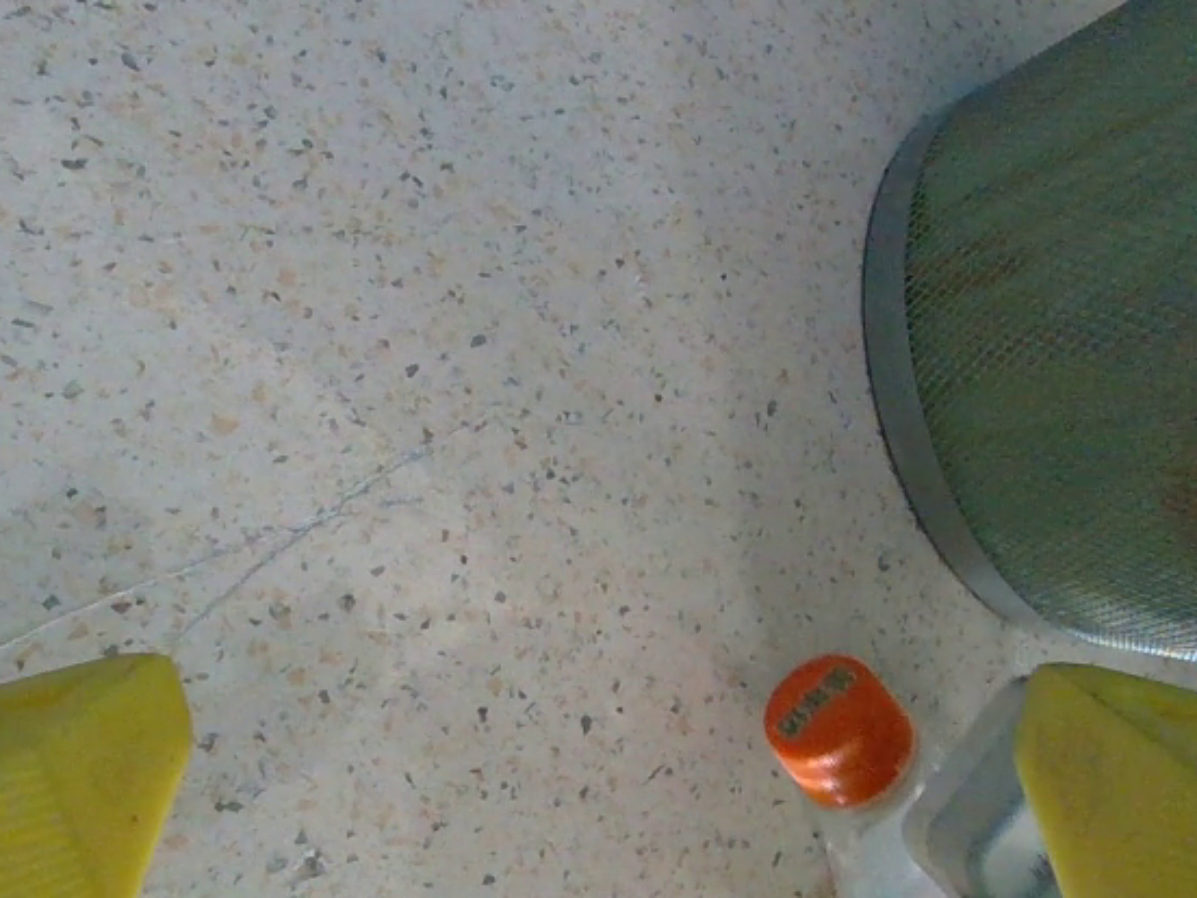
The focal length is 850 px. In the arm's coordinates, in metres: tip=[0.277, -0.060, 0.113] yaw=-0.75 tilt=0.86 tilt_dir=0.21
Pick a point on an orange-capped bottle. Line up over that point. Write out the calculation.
Orange-capped bottle: pixel (840, 732)
Spot straight below the gripper: (336, 636)
Gap right in the picture: about 0.122 m
Gap up in the picture: about -0.027 m
Picture right, in the arm's axes = (cos(yaw), sin(yaw)) = (cos(-0.75), sin(-0.75)) = (0.732, -0.682)
Picture up, in the arm's axes = (-sin(yaw), cos(yaw)) = (0.682, 0.732)
Move = gap right * picture right + gap up * picture up = 0.122 * (0.732, -0.682) + (-0.027) * (0.682, 0.732) = (0.071, -0.103) m
New position = tip + move = (0.277, -0.060) + (0.071, -0.103) = (0.348, -0.163) m
Distance to move = sqrt(0.071^2 + (-0.103)^2) = 0.125 m
Lined up before the move (within 0.02 m)? 0.125 >= 0.02, so no
